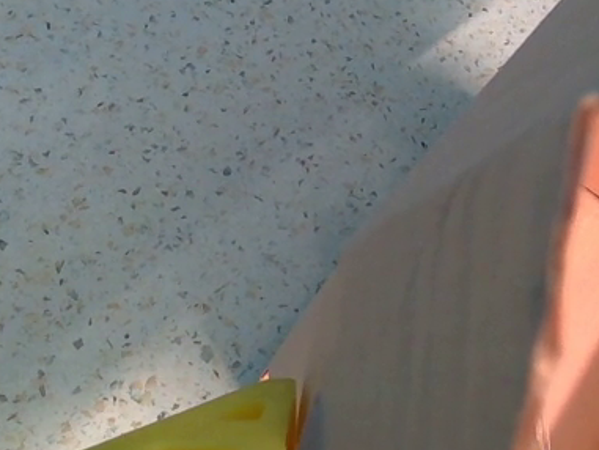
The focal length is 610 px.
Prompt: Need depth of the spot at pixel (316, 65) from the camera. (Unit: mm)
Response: It's 238 mm away.

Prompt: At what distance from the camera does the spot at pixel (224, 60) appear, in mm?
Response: It's roughly 231 mm from the lens.

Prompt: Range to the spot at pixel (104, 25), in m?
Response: 0.225 m, roughly.

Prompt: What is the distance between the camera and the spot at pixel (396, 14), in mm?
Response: Roughly 254 mm from the viewpoint.

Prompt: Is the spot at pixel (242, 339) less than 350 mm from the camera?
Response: Yes

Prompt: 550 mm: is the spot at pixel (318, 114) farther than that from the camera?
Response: No

